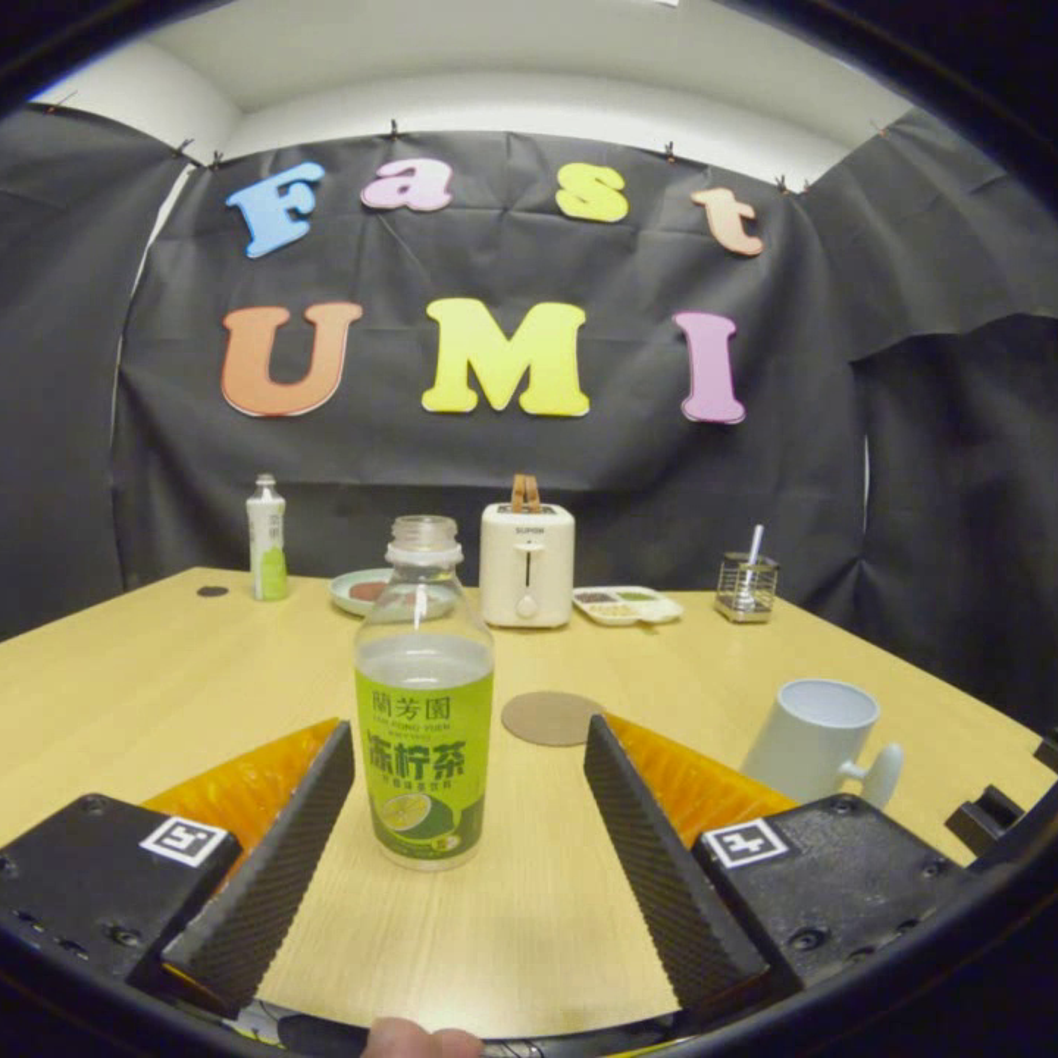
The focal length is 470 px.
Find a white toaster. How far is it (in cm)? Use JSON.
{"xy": [528, 541], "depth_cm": 59.3}
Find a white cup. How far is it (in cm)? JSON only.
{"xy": [782, 761], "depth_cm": 19.9}
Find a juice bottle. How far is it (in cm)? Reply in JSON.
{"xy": [423, 641], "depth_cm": 17.0}
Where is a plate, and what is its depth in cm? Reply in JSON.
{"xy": [371, 578], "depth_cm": 76.6}
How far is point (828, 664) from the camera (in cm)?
42.1
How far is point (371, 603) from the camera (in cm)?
61.0
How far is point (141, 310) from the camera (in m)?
0.750
